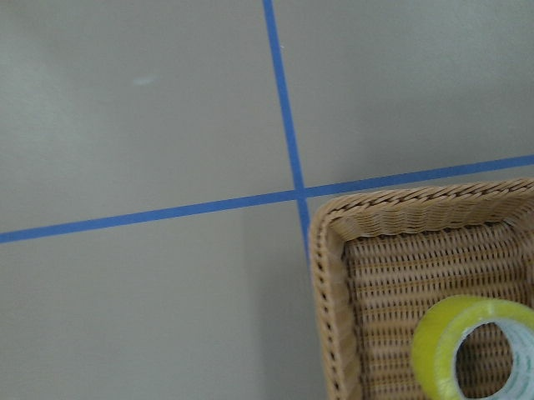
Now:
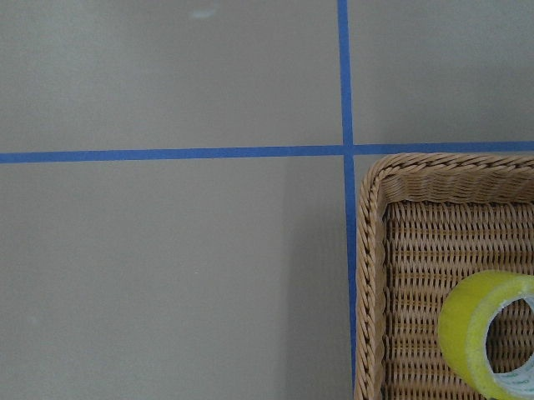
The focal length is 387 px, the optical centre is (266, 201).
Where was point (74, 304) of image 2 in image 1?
[99, 373]
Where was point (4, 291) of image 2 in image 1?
[34, 368]
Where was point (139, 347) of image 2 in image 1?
out of view
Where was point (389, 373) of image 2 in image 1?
out of view
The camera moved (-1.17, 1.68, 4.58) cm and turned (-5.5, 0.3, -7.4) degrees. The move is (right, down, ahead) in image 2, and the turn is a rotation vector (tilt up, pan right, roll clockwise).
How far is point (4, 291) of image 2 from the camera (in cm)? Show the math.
In image 1: (34, 368)
Lens distortion: small
Without the rotation = (34, 368) rotated by (5.5, -0.3, 7.4) degrees = (22, 296)
Parallax in x = 22 - 4 = 18 px
Pixels from centre = 22 - 266 = -244 px
Depth = (focal length * move right - pixels from centre * move ahead) / parallax = (387 * (-1.17) - (-244) * 4.58) / 18 = (-452.79 - (-1117.52)) / 18 = 664.73 / 18 = 36.9 cm
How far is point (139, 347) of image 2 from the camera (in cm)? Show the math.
In image 1: out of view, so can't triangulate
Depth by eye ≈ 36.1 cm
